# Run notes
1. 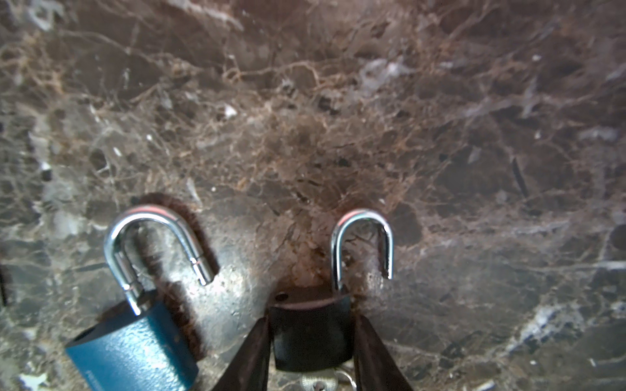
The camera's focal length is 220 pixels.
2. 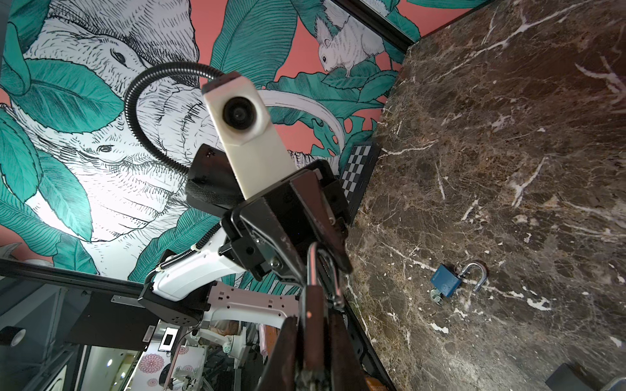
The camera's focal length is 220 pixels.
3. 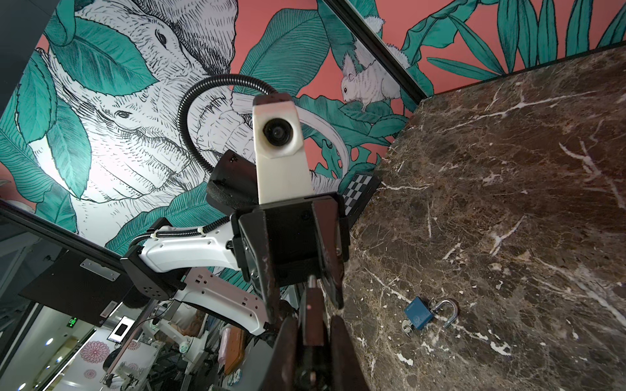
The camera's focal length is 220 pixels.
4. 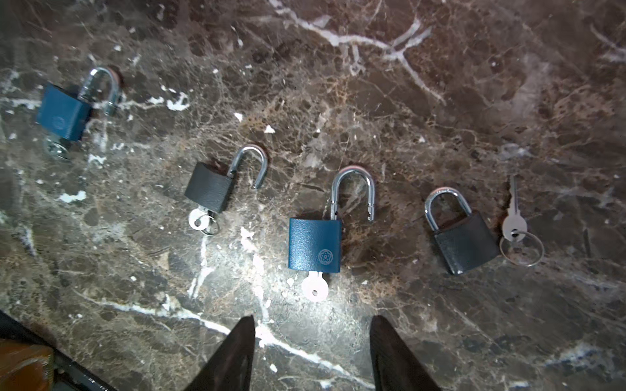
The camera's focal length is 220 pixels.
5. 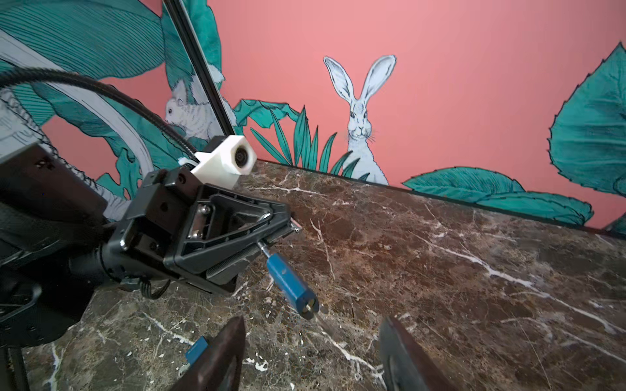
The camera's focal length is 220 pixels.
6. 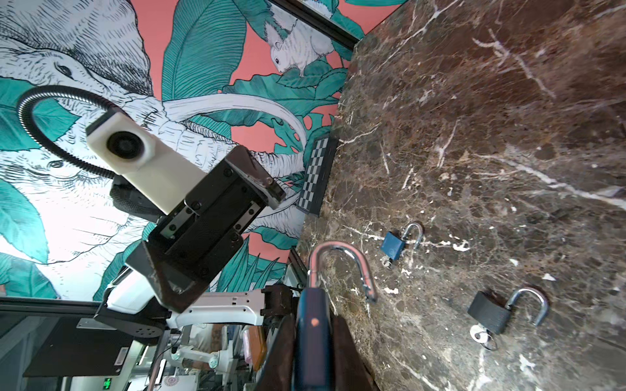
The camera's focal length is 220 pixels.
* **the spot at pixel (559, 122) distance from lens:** 0.226 m
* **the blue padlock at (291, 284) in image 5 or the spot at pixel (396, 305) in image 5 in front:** the blue padlock at (291, 284) in image 5
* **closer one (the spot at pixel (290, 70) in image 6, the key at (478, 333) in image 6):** the key at (478, 333) in image 6
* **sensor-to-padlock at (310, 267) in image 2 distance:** 0.104 m
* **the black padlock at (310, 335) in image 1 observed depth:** 0.082 m
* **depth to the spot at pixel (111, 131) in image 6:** 0.155 m
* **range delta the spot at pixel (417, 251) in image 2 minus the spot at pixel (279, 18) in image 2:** -0.195 m
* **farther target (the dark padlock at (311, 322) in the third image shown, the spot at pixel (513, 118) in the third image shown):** the spot at pixel (513, 118) in the third image shown
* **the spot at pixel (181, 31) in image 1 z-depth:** 0.075 m
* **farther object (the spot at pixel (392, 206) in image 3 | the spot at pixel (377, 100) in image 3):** the spot at pixel (377, 100) in image 3
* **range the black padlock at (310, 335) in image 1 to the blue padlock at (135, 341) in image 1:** 0.065 m
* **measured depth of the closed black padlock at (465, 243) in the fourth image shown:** 0.136 m
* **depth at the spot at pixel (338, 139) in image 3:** 0.778 m
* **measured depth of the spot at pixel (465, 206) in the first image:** 0.089 m
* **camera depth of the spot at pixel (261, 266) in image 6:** 0.840 m
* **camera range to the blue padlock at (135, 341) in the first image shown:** 0.081 m
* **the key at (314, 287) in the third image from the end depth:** 0.159 m
